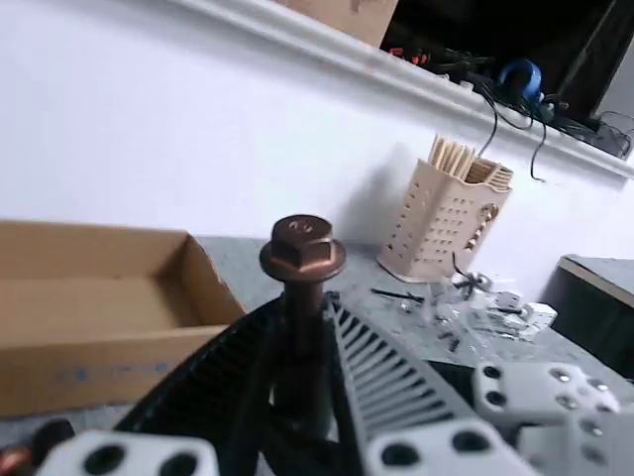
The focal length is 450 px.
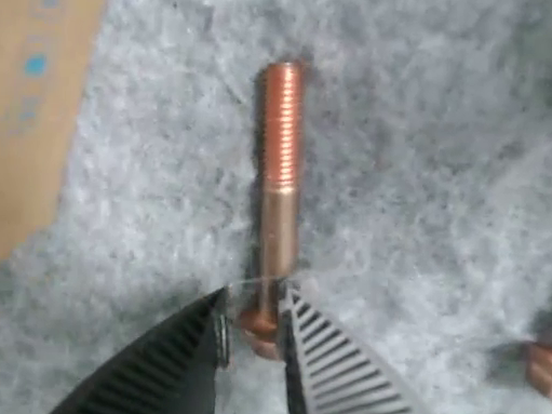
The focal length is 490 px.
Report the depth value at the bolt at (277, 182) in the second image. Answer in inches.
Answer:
4.6 inches.
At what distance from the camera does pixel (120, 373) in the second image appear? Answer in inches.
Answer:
Approximately 3.7 inches.
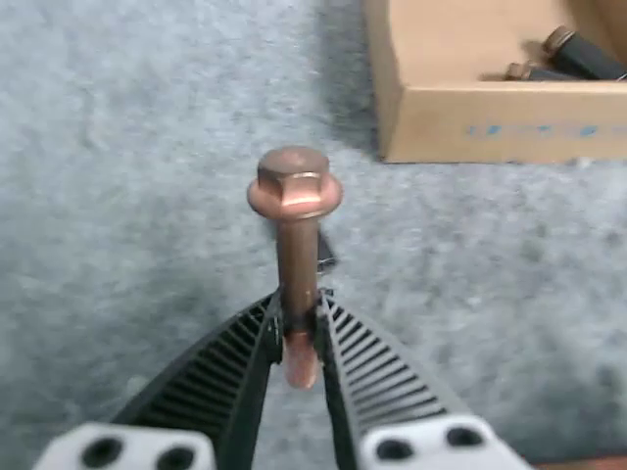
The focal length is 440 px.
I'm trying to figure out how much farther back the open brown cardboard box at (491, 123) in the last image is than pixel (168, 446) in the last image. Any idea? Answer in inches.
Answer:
About 4.8 inches further away.
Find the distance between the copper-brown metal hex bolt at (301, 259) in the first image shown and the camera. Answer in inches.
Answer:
That's 4.5 inches.
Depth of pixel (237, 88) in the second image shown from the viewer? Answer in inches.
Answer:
The depth is 4.6 inches.
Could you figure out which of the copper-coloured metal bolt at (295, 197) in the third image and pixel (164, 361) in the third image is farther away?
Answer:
Pixel (164, 361) in the third image sits farther back.
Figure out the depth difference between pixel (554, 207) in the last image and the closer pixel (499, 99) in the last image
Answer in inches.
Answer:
Approximately 1.2 inches.
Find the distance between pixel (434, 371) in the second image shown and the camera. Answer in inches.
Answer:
Its depth is about 5.5 inches.
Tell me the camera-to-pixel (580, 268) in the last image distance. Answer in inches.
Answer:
Depth: 7.7 inches.
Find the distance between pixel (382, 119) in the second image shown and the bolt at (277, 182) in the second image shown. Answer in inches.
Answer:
Close to 1.1 inches.
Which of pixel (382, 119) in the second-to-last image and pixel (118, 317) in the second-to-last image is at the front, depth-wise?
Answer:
It looks like pixel (382, 119) in the second-to-last image is nearer.
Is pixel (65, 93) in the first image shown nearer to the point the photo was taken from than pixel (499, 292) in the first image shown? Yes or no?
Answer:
Yes
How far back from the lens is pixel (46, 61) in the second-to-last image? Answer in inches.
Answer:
The camera is 3.7 inches from pixel (46, 61) in the second-to-last image.
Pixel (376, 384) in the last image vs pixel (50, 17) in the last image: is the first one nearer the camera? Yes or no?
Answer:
Yes
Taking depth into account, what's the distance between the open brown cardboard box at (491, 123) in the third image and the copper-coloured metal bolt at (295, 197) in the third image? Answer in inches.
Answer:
Roughly 5.3 inches in a straight line.
